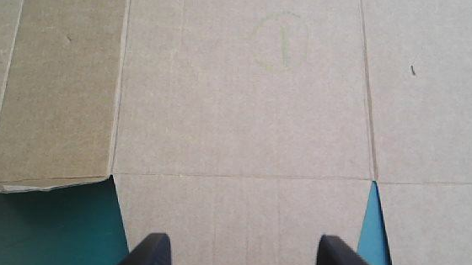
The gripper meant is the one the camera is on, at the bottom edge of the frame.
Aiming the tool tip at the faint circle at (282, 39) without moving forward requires 3 centimeters to the right and 4 centimeters up.
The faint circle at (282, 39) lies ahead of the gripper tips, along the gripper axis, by 23 centimeters.
